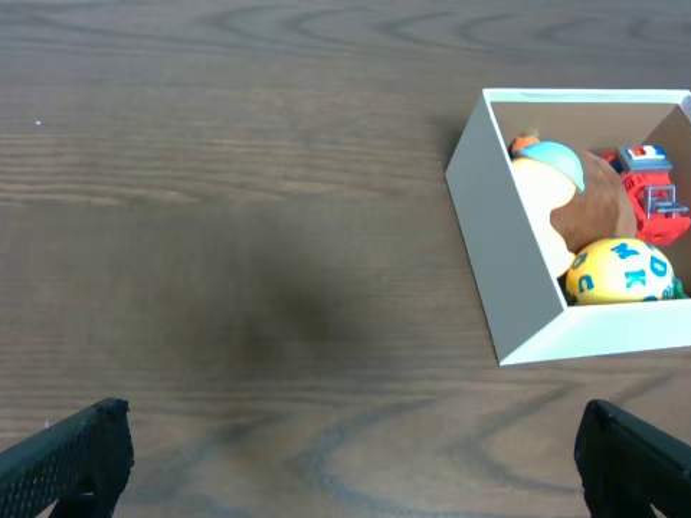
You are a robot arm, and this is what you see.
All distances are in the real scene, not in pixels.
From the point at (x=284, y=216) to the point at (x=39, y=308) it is 0.195 metres.
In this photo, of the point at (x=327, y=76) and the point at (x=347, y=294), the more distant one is the point at (x=327, y=76).
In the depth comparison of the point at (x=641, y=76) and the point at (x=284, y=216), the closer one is the point at (x=284, y=216).
